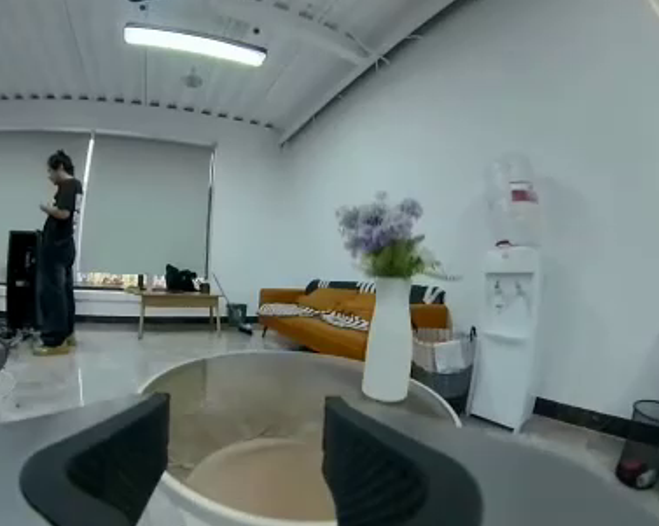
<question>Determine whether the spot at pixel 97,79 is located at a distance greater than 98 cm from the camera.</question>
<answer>Yes</answer>
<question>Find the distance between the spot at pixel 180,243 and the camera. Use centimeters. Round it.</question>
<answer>305 cm, roughly.</answer>
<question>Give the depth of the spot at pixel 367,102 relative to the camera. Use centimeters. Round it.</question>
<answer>The camera is 242 cm from the spot at pixel 367,102.</answer>
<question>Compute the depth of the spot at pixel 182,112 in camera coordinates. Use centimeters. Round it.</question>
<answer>289 cm.</answer>
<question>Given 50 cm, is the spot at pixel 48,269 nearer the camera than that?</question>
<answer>No</answer>
